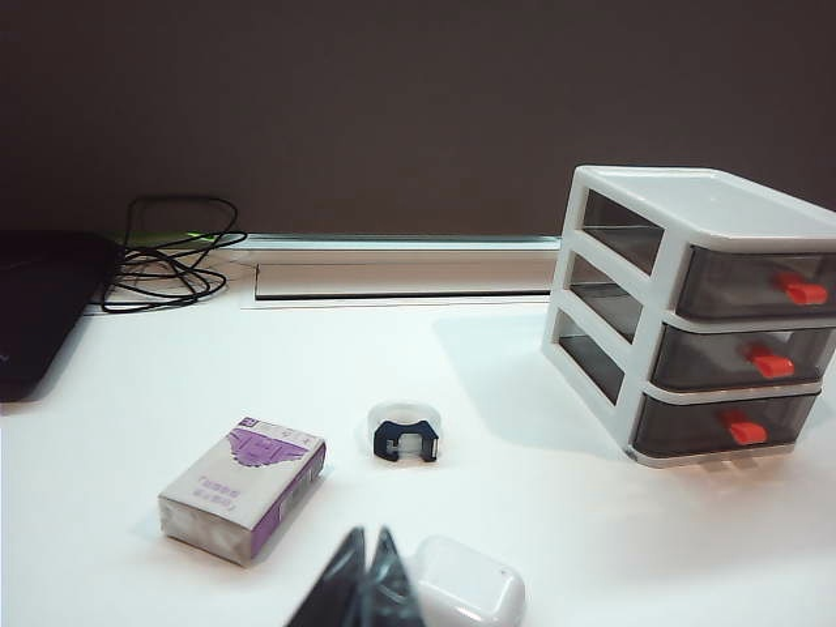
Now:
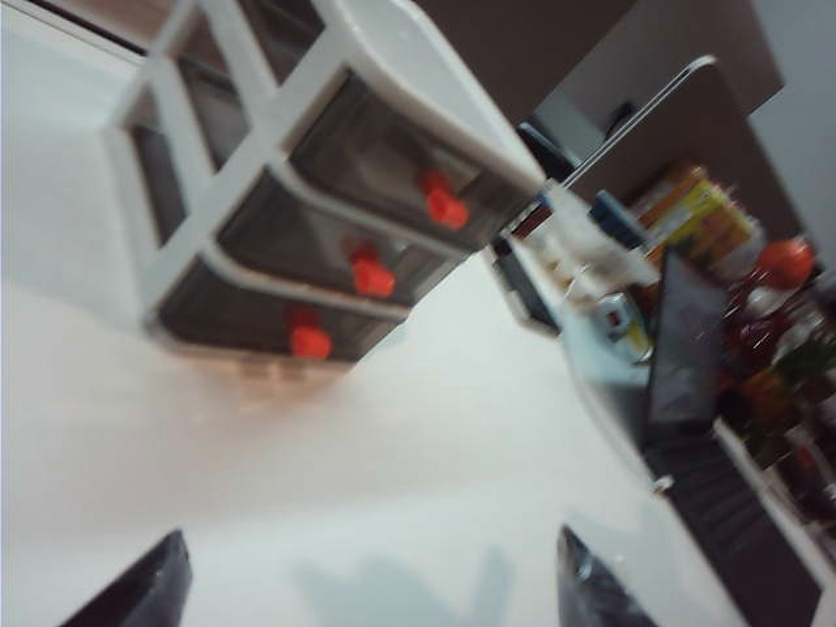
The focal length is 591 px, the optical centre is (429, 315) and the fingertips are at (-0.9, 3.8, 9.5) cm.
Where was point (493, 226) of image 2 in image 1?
out of view
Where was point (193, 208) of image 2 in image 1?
[625, 368]
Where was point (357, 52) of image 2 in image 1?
[692, 234]
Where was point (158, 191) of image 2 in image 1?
[593, 371]
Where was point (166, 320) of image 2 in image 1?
[638, 447]
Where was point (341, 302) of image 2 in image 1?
[757, 393]
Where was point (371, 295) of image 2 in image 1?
[779, 380]
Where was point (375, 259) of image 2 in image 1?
[768, 352]
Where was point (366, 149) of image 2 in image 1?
[724, 284]
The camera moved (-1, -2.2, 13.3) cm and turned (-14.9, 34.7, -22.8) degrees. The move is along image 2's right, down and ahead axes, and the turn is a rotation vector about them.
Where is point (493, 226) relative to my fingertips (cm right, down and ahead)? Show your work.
In image 1: out of view, so can't triangulate
Depth ~ 30.0 cm
Right of the camera = (x - centre x) * depth / focal length = (493 - 429) * 30.0 / 591 = 3.2 cm
Down from the camera = (y - centre y) * depth / focal length = (226 - 315) * 30.0 / 591 = -4.5 cm
Offset = (right, down, depth) - fingertips = (3.2, -4.5, 30.0) - (-0.9, 3.8, 9.5) = (4.1, -8.3, 20.5) cm
Would closing now pinch that exact spot? no
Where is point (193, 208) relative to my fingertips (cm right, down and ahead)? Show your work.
In image 1: (625, 368)
Lens distortion: small
Without the rotation = (625, 368) rotated by (14.9, -34.7, 22.8) degrees = (259, 212)
Disparity in x = 259 - 193 = 66 px
Pixels from centre = 259 - 429 = -170 px
Depth = (focal length * move right - pixels from centre * move ahead) / disparity = (591 * (-1) - (-170) * 13.3) / 66 = (-591 - (-2261)) / 66 = 1670 / 66 = 25.3 cm
Right of the camera = (x - centre x) * depth / focal length = (193 - 429) * 25.3 / 591 = -10.1 cm
Down from the camera = (y - centre y) * depth / focal length = (208 - 315) * 25.3 / 591 = -4.6 cm
Offset = (right, down, depth) - fingertips = (-10.1, -4.6, 25.3) - (-0.9, 3.8, 9.5) = (-9.2, -8.4, 15.8) cm
Would closing now pinch that exact spot? no
